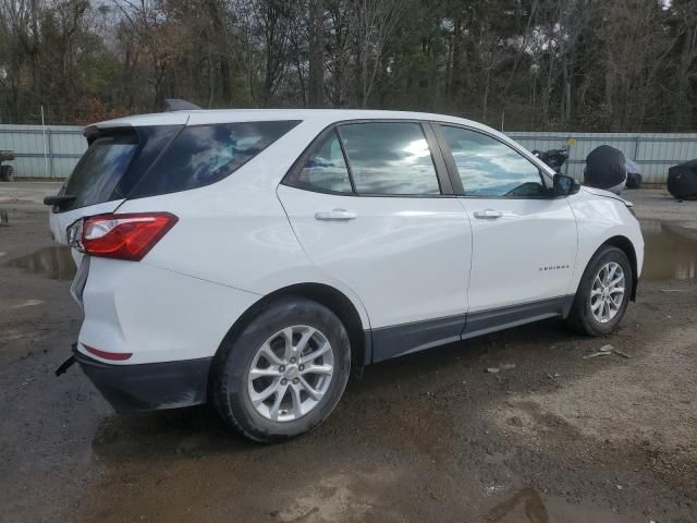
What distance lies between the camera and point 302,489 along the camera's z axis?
290cm

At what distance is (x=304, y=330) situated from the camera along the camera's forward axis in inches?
129

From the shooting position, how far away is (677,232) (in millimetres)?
10961

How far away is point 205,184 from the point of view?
9.89 ft

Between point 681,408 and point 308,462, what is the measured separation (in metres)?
2.31

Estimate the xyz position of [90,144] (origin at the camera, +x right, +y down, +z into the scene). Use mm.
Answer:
(-1538, -699, 3639)

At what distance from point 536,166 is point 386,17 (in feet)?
57.2

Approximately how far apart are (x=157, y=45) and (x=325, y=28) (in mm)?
13309

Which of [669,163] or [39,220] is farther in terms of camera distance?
[669,163]

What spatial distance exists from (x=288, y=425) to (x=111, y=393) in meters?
0.92

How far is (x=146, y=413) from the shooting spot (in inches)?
146

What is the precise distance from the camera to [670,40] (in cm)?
3050

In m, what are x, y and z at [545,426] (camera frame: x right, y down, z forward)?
(1.13, 0.95, 3.51)

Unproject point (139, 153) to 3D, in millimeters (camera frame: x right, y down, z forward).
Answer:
(-1024, -532, 2992)

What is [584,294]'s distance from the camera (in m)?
4.75

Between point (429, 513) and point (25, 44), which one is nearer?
point (429, 513)

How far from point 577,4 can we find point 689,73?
21.2 feet

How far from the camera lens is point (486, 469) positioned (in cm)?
309

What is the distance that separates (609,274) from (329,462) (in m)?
2.98

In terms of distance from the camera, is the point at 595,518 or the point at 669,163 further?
the point at 669,163

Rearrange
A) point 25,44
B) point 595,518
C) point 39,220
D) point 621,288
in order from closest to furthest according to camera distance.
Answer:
point 595,518
point 621,288
point 39,220
point 25,44

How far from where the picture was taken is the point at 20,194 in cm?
1673

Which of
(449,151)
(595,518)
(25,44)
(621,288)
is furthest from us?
(25,44)
